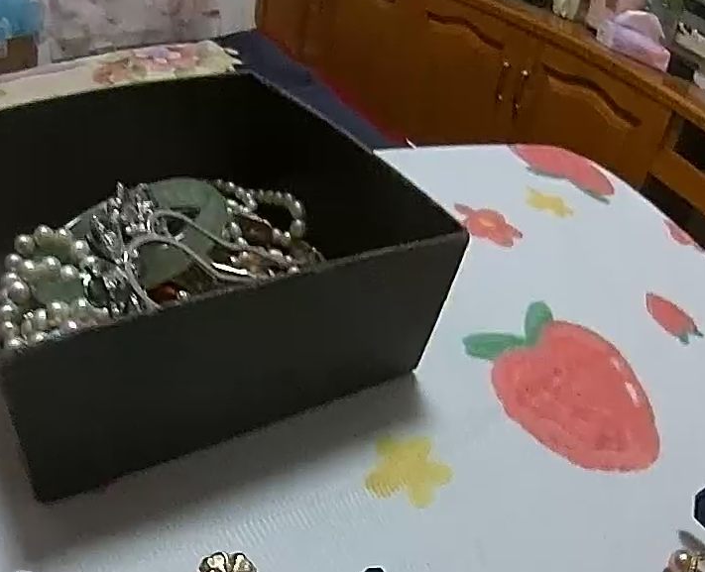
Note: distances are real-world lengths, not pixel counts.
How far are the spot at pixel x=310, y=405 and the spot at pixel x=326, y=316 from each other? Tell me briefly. Approximately 0.037 m.
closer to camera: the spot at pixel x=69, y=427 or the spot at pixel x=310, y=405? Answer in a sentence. The spot at pixel x=69, y=427 is nearer.
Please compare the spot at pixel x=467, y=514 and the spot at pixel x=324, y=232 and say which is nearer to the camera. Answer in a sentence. Pretty sure it's the spot at pixel x=467, y=514.
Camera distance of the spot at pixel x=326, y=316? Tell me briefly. Maybe 0.154 m.
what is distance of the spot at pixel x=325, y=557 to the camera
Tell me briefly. Depth: 0.144 m.
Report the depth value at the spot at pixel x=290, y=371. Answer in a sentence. It's about 0.160 m away.
